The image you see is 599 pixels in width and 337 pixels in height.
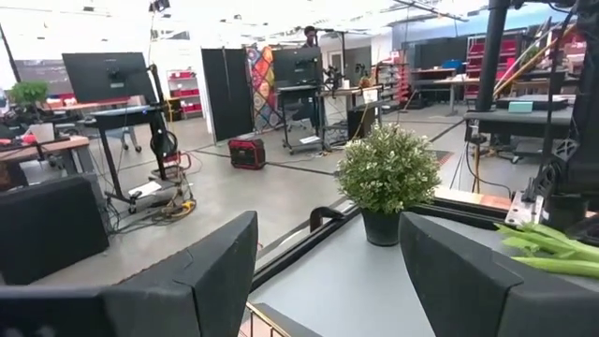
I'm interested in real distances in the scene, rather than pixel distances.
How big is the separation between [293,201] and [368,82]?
110.61 inches

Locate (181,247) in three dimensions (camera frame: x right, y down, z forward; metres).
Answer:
(-0.894, 0.563, 2.230)

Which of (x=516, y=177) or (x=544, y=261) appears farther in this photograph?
(x=516, y=177)

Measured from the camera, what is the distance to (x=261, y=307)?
0.442m

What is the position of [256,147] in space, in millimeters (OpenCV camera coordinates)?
(-567, -299, 3806)

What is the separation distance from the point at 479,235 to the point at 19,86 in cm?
293.7

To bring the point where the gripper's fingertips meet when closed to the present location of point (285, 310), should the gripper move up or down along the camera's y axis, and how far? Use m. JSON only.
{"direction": "down", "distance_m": 0.180}

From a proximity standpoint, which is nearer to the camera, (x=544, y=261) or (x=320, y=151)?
(x=544, y=261)

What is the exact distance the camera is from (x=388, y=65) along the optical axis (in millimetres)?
5033

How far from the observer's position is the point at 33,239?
1.896 meters

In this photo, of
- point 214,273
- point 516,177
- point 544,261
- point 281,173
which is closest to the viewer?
point 214,273

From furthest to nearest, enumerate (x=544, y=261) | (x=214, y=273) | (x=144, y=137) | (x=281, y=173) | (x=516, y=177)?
1. (x=144, y=137)
2. (x=281, y=173)
3. (x=516, y=177)
4. (x=544, y=261)
5. (x=214, y=273)

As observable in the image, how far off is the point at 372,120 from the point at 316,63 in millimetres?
1176

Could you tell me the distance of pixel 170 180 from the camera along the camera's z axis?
3.279 metres

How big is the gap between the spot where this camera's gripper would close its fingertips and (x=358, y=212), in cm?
60.8

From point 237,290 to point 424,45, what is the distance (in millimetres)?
5739

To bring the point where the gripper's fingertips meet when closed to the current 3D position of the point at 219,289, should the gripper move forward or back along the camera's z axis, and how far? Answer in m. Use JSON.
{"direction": "back", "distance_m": 0.040}

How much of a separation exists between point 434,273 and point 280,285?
44.1 cm

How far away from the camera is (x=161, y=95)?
122.53 inches

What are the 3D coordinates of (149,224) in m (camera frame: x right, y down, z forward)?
(-1.344, 0.465, 2.651)

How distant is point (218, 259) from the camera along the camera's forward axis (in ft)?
0.226

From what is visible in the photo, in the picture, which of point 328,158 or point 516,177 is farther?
point 328,158

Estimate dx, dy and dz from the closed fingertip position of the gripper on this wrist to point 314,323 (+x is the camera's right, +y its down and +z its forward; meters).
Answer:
(0.006, 0.186, 0.297)

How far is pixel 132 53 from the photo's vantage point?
112.94 inches

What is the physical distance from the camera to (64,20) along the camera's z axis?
4210 millimetres

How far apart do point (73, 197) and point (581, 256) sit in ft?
8.339

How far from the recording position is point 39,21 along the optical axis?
4057mm
